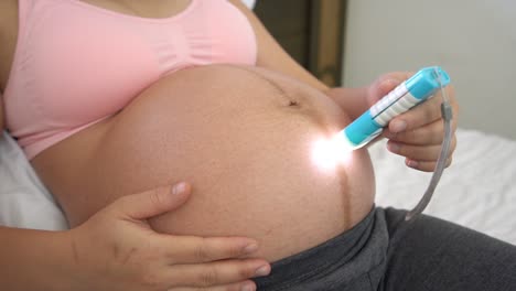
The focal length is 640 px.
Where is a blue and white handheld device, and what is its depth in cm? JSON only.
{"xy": [395, 105], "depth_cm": 58.8}
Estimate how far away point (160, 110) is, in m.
0.681
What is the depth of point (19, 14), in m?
0.714
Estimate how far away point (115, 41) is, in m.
0.728
